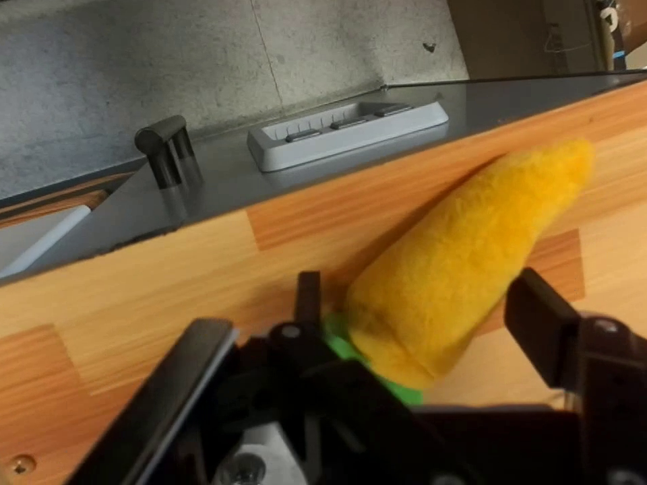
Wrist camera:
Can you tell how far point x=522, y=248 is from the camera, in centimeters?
16.5 centimeters.
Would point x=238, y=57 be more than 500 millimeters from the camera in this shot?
Yes.
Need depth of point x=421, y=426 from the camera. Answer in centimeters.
8.3 centimeters.
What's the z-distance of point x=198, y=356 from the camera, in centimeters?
10.8 centimeters.
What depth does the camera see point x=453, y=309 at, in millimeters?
161 millimeters.
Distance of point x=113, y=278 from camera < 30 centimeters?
Yes.
